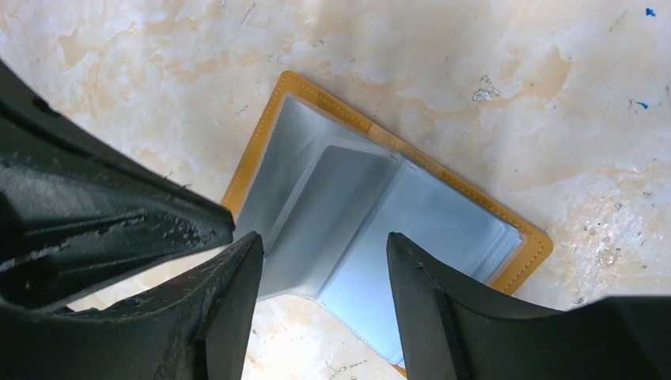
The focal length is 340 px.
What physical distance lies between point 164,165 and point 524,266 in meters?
0.240

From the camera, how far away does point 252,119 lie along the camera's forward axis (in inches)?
8.43

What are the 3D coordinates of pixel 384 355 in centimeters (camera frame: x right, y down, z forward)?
(2.8, 9.2, 19.2)

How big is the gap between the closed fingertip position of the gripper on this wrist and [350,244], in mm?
43

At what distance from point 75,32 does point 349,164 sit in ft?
0.924

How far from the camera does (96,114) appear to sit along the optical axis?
281 mm

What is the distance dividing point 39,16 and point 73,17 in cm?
4.9

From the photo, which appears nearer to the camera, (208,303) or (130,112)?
(208,303)

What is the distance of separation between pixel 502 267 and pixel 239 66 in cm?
18.8

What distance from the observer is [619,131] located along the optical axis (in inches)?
5.40

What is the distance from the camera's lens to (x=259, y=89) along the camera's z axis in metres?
0.209

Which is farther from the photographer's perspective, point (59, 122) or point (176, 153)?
point (176, 153)

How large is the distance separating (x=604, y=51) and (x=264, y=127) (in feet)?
0.558

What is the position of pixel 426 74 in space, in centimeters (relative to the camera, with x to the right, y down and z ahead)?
(4.4, -5.8, 16.6)

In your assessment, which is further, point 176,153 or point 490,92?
point 176,153

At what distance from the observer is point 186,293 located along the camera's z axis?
0.268 ft

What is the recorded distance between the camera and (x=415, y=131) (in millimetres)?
172

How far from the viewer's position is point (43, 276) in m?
0.125

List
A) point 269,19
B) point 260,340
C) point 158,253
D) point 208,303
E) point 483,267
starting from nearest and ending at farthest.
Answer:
point 208,303 < point 158,253 < point 483,267 < point 269,19 < point 260,340

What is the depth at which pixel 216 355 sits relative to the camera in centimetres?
8.8

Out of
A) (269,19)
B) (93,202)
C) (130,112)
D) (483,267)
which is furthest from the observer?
(130,112)

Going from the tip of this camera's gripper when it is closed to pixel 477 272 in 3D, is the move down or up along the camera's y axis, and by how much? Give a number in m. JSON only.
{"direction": "down", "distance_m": 0.019}

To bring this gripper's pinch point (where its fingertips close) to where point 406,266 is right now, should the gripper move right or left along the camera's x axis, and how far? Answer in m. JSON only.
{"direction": "right", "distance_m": 0.027}

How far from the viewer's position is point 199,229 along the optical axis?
5.54 inches

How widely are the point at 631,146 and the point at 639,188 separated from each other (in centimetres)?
1.8

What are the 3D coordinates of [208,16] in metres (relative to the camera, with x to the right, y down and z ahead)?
(-0.082, -0.114, 0.220)

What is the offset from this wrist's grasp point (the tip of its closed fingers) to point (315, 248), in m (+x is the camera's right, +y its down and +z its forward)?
(-0.006, 0.008, 0.024)
